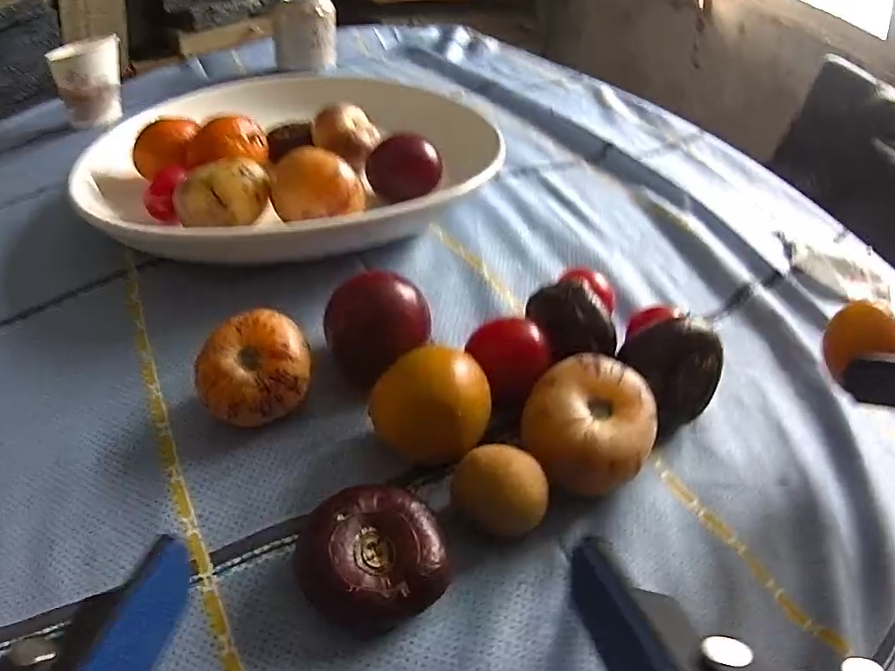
Picture this frame reflected across its horizontal center line. On which side of the paper cup, right or left, does the dark purple fruit at 368,556 land?

Right

Suppose the image is rotated 180 degrees. Which of the paper cup or the dark purple fruit at 368,556 would end up nearer the bottom edge?

The paper cup

Nudging the paper cup so it sits nearer the image's vertical centre line means moving it which way, left or right?

Right

If this photo were turned upside down, which would then appear lower in it: the dark purple fruit at 368,556 or the paper cup?

The paper cup

